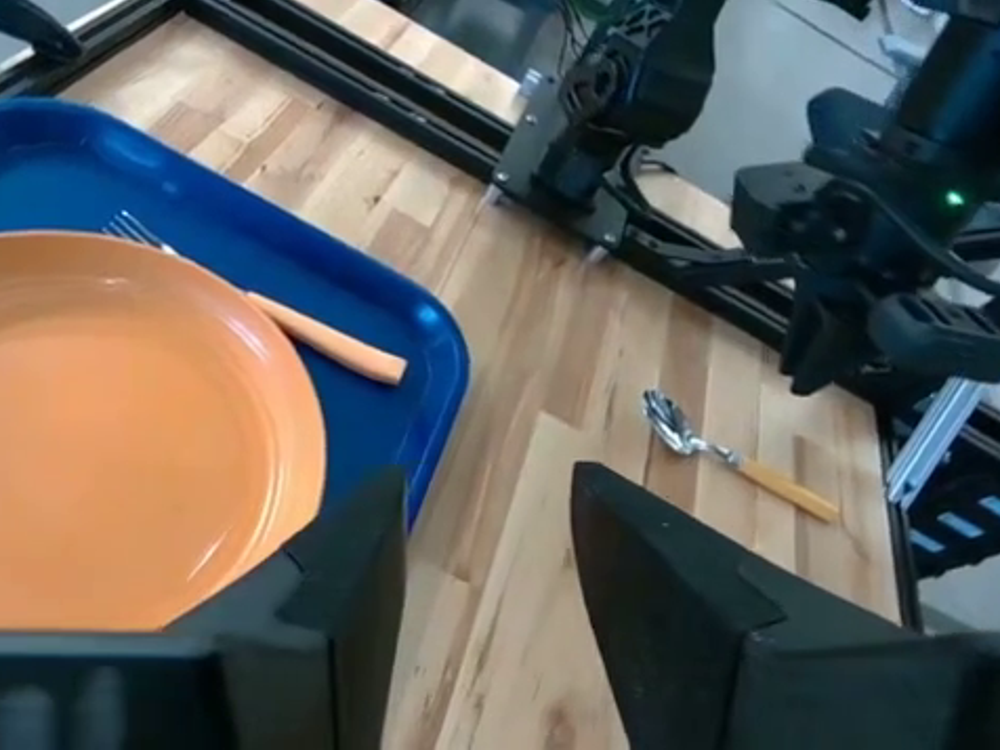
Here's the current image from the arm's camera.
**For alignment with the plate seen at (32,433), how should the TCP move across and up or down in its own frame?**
21.7 cm left; 8.9 cm down

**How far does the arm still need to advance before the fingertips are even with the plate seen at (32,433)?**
roughly 21.7 cm

